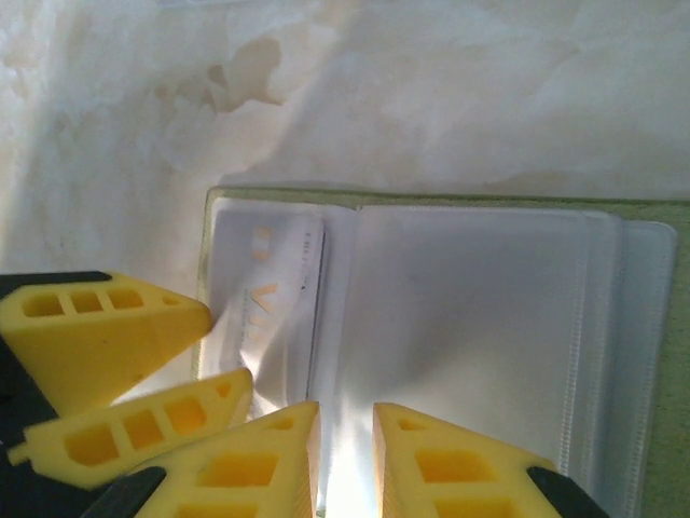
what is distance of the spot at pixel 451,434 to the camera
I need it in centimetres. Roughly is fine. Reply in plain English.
Relative to the camera, the spot at pixel 451,434 sits at a depth of 7 cm.
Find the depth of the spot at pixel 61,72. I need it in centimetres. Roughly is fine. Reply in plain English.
From where the picture was taken, the spot at pixel 61,72 is about 24 cm away.
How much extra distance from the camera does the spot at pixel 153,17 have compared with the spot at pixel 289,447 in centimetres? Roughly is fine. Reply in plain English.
The camera's distance to the spot at pixel 153,17 is greater than its distance to the spot at pixel 289,447 by 13 cm.
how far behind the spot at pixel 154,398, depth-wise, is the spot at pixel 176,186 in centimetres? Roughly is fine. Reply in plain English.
Taking the spot at pixel 154,398 as the reference, the spot at pixel 176,186 is farther away by 7 cm.
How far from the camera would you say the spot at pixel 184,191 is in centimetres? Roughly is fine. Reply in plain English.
In camera coordinates, the spot at pixel 184,191 has a depth of 18 cm.
